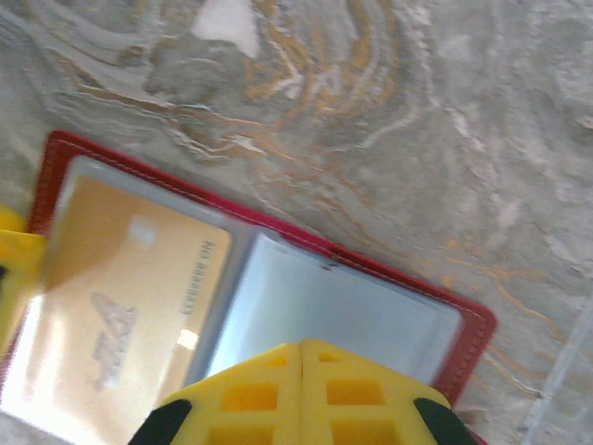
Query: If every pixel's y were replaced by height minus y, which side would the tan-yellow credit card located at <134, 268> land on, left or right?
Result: left
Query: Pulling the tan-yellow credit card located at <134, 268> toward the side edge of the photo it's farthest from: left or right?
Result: right
